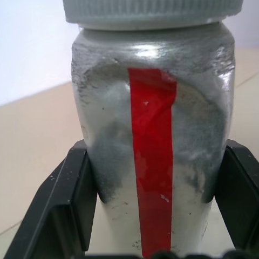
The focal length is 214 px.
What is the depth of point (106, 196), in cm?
7.9
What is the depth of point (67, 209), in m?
0.059
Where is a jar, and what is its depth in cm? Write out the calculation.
Position in the image: (151, 161)
Edge pixels: (81, 128), (229, 128)
Size in the image = 229 − 81 = 148 px
Real size ≈ 4.6 cm
Depth = focal length × real size ÷ size in the image = 214 × 4.6 ÷ 148 = 6.7 cm
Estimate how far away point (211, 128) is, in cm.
6.1
